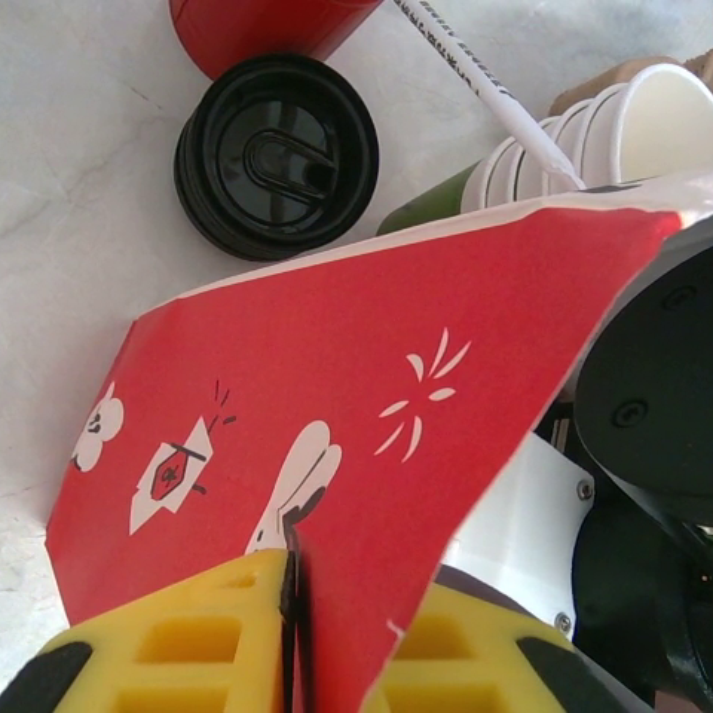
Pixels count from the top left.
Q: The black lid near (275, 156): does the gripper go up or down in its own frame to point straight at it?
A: Move the gripper up.
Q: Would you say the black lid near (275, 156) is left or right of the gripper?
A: Left.
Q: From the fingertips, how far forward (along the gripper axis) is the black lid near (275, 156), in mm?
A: 231 mm or so.
